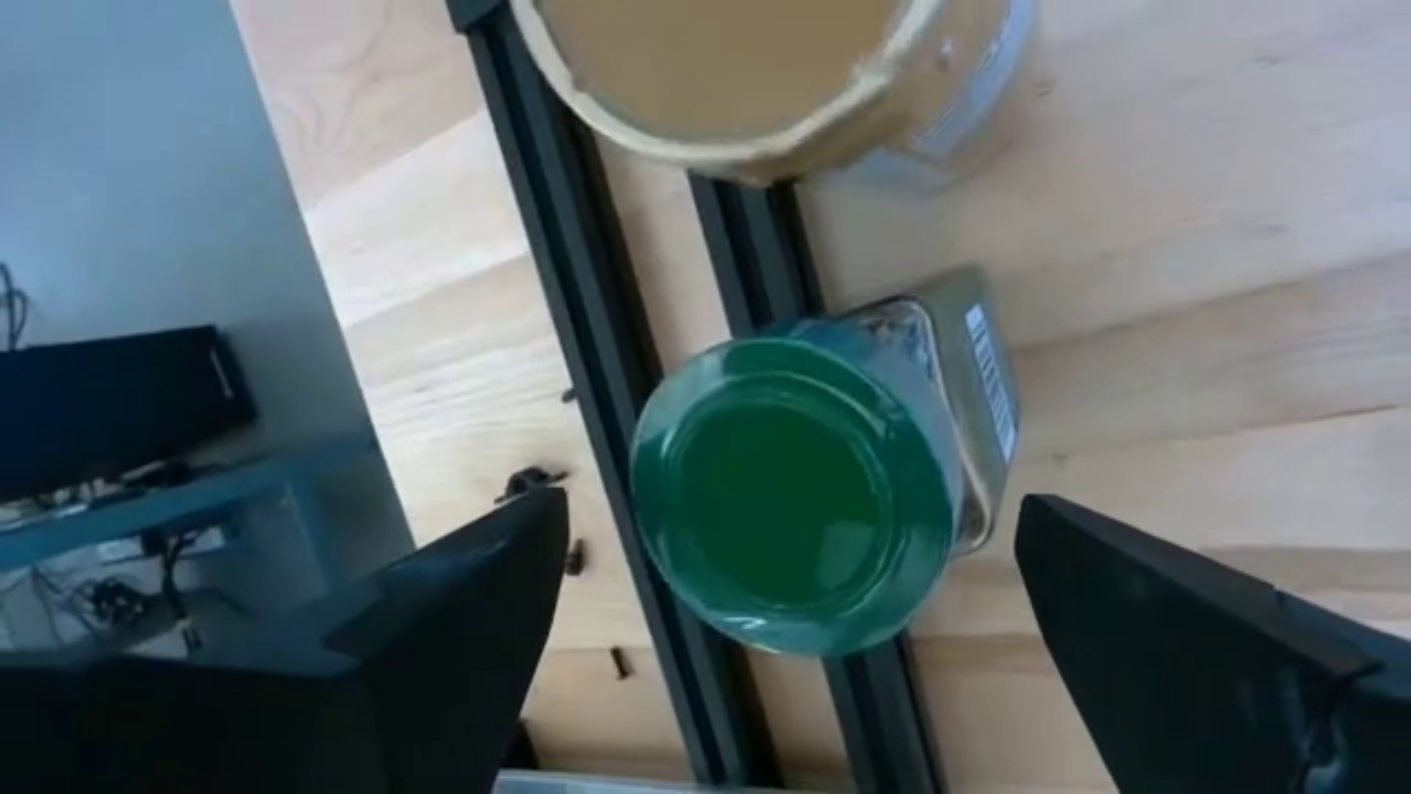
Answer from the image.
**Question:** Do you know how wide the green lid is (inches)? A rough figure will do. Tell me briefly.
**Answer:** Probably around 2 in.

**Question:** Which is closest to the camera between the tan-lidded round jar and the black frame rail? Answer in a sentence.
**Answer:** The tan-lidded round jar is closer.

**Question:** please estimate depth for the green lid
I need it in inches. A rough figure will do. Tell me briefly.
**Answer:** Around 4 in.

